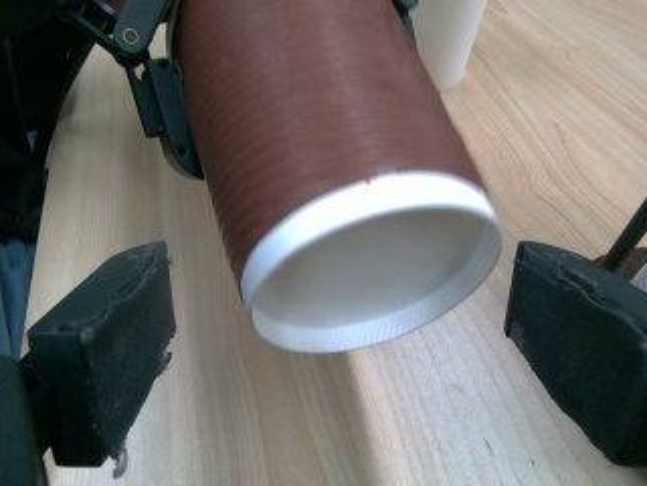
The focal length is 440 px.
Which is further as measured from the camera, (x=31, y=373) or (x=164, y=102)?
(x=164, y=102)

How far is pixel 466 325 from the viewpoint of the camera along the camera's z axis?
0.219 meters

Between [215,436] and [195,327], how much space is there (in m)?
0.057

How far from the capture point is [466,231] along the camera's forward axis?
104 mm

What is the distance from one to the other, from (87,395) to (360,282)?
0.227ft

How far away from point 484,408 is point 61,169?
12.21 inches

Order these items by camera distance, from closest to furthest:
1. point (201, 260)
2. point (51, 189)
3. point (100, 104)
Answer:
point (201, 260)
point (51, 189)
point (100, 104)

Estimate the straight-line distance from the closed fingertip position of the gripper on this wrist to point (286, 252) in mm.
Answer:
25

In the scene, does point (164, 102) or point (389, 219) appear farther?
point (164, 102)

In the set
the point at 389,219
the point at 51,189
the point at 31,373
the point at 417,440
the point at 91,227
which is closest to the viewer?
the point at 31,373

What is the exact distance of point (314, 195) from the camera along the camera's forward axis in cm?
9.1

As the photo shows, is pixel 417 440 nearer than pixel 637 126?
Yes

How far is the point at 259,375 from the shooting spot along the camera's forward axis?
0.208m

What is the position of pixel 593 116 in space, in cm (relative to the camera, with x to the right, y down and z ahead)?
(18.5, -8.7, 30.7)

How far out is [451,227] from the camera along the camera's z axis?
0.101 metres

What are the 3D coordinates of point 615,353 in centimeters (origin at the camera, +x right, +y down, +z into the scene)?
(4.4, 1.7, 6.7)

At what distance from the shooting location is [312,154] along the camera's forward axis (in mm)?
94

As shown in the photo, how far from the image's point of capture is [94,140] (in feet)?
1.072

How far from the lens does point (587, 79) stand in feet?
1.093

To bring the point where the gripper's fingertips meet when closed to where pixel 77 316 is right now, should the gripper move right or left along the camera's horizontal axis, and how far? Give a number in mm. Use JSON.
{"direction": "left", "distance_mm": 41}

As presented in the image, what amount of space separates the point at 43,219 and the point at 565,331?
0.303 m

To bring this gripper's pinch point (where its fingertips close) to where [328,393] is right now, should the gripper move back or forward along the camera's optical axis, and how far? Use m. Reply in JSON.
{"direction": "forward", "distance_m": 0.089}

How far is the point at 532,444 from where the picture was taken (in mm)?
184

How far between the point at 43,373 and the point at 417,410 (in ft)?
0.542

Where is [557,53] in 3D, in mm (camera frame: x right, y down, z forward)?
(186, -151, 356)

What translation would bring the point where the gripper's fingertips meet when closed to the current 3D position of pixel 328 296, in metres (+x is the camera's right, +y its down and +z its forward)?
(-0.003, 0.008, 0.004)

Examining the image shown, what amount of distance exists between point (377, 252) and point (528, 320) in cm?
3.5
